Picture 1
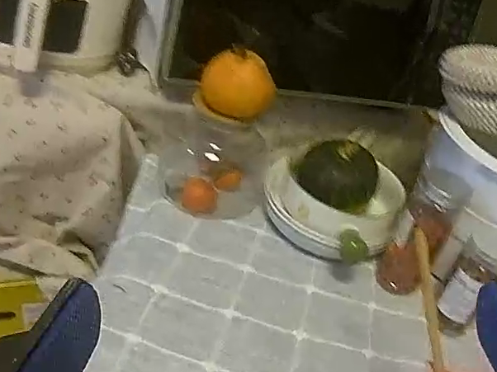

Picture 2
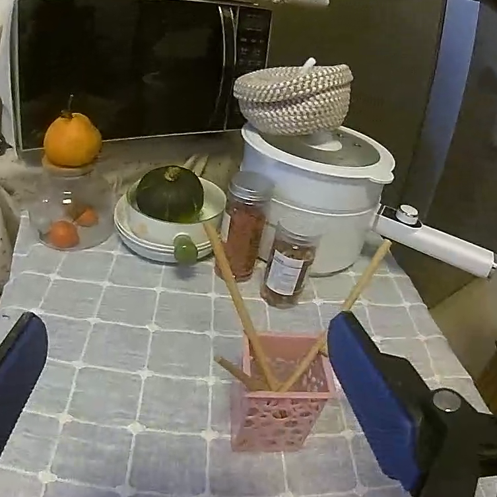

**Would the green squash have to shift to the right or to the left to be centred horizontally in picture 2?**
right

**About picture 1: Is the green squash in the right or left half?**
right

